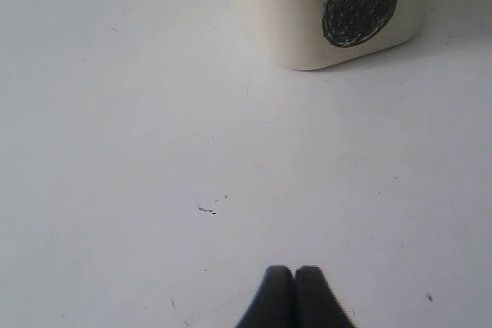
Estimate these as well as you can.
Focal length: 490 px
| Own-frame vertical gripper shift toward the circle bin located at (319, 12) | up |
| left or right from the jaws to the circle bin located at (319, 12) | right |
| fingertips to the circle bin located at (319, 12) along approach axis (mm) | 290 |
